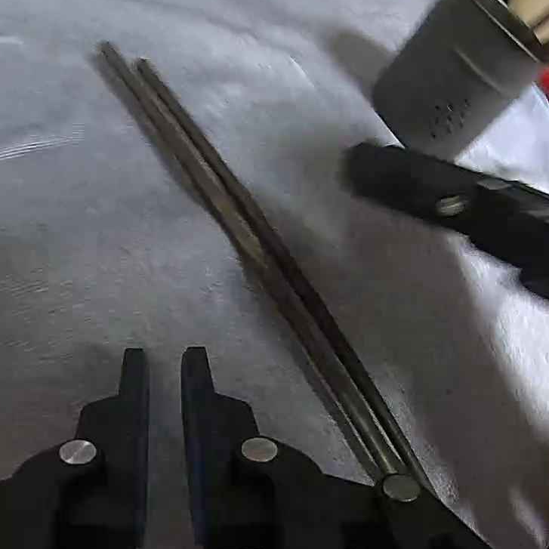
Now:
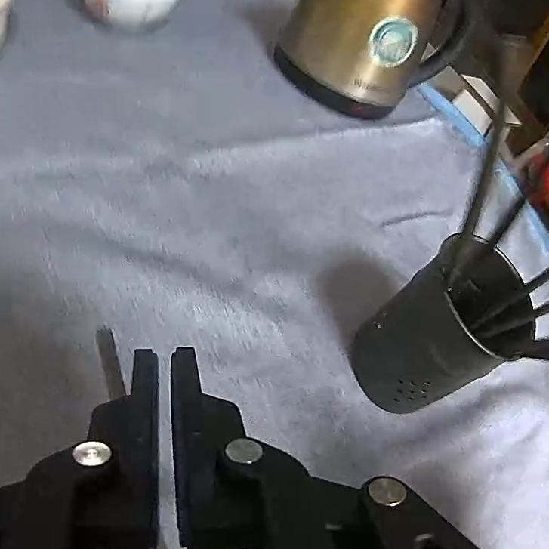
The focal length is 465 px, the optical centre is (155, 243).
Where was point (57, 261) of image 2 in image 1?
[49, 2]
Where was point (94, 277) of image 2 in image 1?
[93, 14]
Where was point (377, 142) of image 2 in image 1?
out of view
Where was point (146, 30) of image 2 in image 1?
out of view
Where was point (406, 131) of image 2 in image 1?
out of view
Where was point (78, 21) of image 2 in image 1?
out of view
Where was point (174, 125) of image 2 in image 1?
out of view
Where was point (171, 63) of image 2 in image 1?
out of view
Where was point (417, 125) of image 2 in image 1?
out of view
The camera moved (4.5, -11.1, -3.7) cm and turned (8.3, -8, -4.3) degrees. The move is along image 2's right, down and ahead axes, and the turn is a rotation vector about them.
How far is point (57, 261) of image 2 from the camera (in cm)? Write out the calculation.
Match in image 1: (49, 2)
Lens distortion: too large to triangulate
Estimated depth ≈ 28.4 cm
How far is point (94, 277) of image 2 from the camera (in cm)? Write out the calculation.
Match in image 1: (93, 14)
Lens distortion: too large to triangulate
Estimated depth ≈ 28.2 cm
